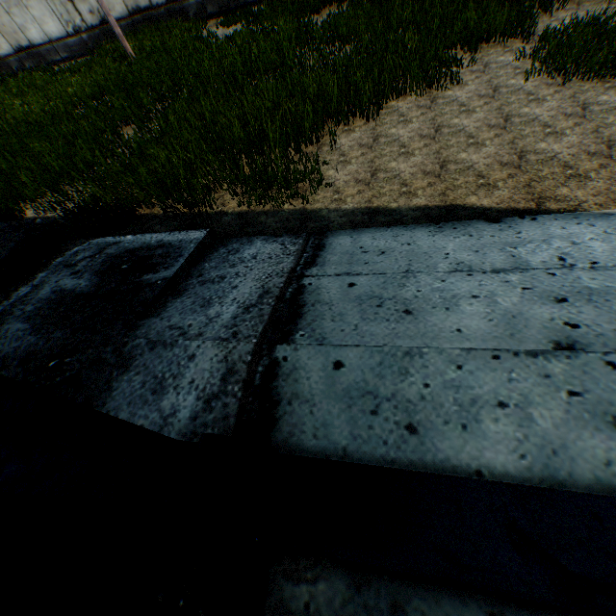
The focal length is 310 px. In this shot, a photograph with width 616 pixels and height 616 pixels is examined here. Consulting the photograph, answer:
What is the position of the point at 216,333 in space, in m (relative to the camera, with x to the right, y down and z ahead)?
(-0.88, 0.24, 2.95)

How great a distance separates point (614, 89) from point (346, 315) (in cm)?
572

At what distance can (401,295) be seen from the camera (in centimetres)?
291

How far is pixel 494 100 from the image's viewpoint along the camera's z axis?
5191 mm

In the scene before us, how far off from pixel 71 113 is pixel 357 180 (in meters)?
10.9

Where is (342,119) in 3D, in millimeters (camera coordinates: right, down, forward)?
(636, -3501, 5730)

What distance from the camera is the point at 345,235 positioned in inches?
163

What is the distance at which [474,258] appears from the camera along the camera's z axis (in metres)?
3.18

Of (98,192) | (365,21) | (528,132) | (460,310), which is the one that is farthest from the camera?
(365,21)

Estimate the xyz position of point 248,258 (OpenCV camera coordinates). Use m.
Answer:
(-0.79, -0.66, 4.09)

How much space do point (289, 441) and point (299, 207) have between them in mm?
3609

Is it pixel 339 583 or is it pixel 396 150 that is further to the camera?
pixel 396 150

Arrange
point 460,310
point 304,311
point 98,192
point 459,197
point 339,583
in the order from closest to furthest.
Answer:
point 339,583
point 460,310
point 304,311
point 459,197
point 98,192

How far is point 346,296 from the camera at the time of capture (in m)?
3.04

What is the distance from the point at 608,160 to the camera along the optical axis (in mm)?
3875

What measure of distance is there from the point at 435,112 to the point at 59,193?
763 cm

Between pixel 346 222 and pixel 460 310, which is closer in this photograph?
pixel 460 310

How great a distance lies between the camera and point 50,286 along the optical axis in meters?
4.32

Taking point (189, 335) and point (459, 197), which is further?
point (459, 197)

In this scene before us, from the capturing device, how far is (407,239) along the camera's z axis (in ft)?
12.3

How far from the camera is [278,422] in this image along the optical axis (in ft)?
7.54

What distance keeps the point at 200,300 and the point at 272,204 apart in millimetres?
2148

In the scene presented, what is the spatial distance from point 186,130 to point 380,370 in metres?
6.46
